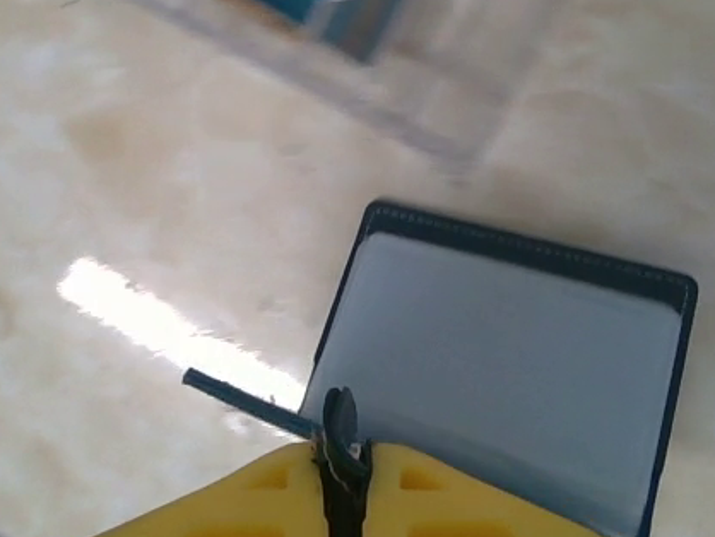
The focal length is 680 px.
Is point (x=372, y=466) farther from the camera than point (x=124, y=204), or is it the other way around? Point (x=124, y=204).
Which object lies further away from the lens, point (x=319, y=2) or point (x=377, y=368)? Point (x=377, y=368).
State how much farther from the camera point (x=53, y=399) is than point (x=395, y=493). ~18.8 centimetres.
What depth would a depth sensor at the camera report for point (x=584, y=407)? ~18.8 centimetres.
